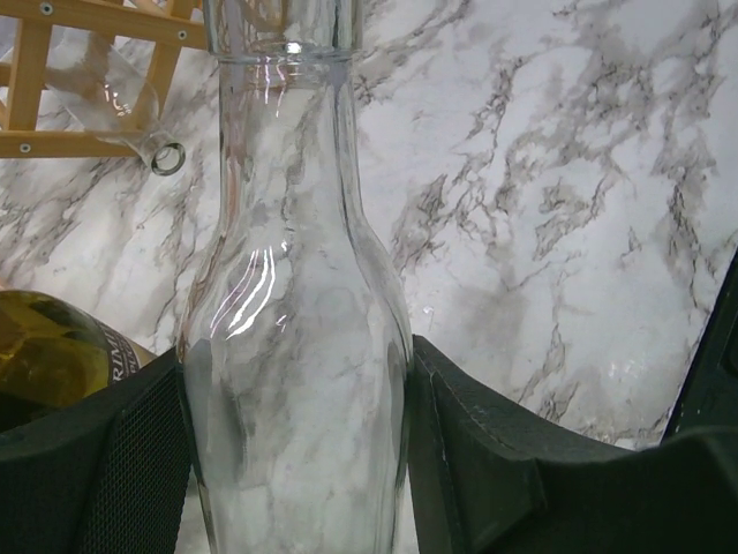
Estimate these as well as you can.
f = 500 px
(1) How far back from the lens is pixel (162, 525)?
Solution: About 0.096 m.
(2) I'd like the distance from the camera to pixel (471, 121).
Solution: About 0.435 m.
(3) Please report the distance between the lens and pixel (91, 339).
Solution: About 0.185 m.
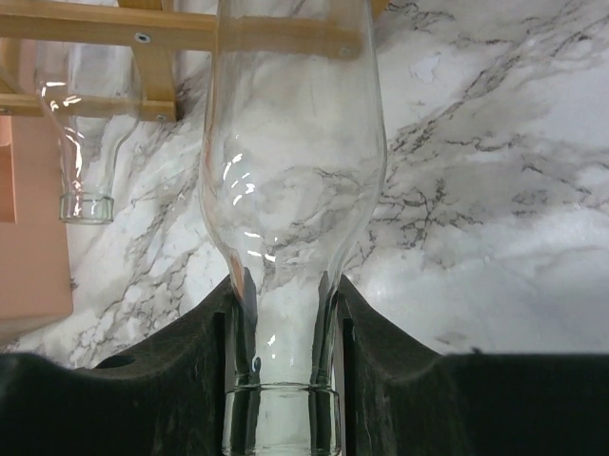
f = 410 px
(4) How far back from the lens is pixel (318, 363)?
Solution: About 0.111 m.
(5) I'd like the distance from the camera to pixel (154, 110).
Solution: About 0.296 m.
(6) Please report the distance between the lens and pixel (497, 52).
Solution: About 0.191 m.
